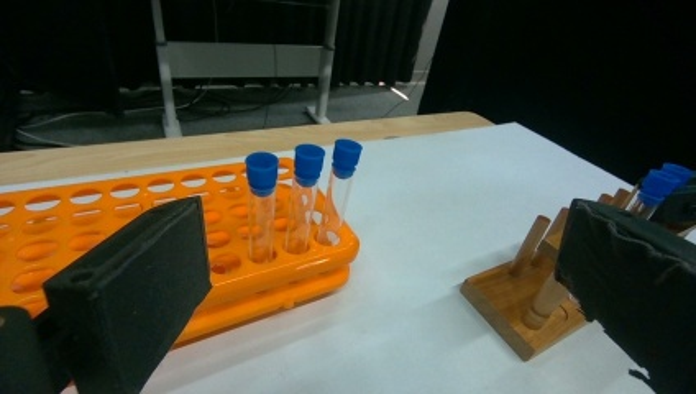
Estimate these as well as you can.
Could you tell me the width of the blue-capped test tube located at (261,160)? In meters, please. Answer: Approximately 0.014 m.
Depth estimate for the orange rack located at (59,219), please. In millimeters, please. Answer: That's 215 mm.
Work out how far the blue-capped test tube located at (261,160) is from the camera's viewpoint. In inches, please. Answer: The camera is 7.1 in from the blue-capped test tube located at (261,160).
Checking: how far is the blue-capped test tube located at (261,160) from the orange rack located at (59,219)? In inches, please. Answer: roughly 5.5 in
